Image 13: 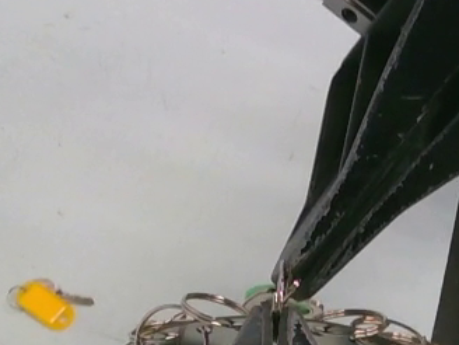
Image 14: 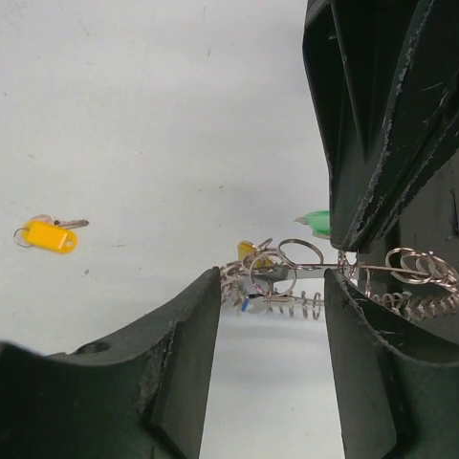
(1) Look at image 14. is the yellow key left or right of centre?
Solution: left
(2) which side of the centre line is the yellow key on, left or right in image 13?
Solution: left
